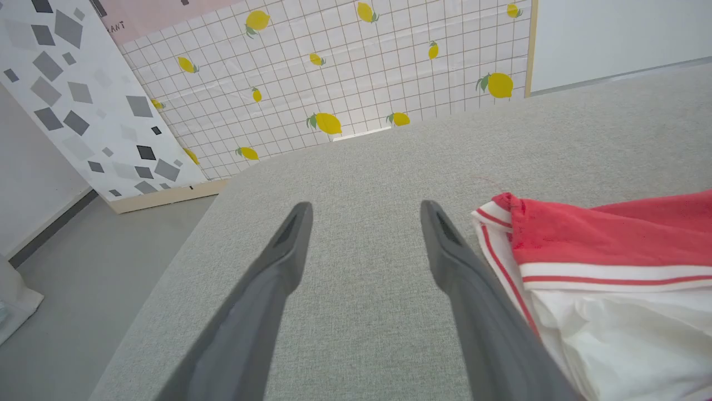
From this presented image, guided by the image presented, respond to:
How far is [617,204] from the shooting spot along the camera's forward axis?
0.21m

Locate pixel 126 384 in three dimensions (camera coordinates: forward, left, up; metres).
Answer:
(0.224, 0.200, -0.170)

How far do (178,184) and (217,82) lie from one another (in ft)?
1.73

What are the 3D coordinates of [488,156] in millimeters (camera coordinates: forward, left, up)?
(311, -155, 40)

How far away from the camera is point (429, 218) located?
0.317ft

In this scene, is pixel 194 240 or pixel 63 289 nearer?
pixel 194 240

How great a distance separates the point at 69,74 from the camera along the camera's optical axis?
0.87m

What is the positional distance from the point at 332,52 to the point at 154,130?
73.1 centimetres

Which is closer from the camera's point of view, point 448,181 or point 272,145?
point 448,181

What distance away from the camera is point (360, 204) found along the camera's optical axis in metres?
0.31

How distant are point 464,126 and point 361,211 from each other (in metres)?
0.22

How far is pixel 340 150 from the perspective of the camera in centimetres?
44.0

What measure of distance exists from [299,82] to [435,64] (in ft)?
1.46

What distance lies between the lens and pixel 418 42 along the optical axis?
82.4 centimetres

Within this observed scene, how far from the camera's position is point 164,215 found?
1192 millimetres

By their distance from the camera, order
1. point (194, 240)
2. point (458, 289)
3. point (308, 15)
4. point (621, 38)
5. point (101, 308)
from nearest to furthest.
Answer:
1. point (458, 289)
2. point (194, 240)
3. point (308, 15)
4. point (101, 308)
5. point (621, 38)

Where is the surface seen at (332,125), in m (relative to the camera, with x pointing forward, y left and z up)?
(0.994, 0.080, 0.240)

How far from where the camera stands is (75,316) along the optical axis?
845 millimetres

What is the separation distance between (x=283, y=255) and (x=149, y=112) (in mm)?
1175

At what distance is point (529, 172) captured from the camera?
0.27 m

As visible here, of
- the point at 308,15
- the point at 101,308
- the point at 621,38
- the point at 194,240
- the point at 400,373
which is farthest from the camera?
the point at 621,38

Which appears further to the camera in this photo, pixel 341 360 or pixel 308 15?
pixel 308 15

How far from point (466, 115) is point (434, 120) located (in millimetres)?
51
